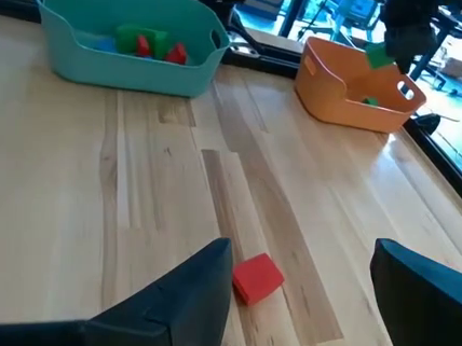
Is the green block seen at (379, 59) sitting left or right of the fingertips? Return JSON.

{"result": "right"}

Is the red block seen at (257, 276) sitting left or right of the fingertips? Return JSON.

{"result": "left"}

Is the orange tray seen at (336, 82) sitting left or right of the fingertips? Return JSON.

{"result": "right"}

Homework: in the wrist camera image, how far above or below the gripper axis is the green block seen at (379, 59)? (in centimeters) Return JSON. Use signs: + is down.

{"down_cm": -5.6}

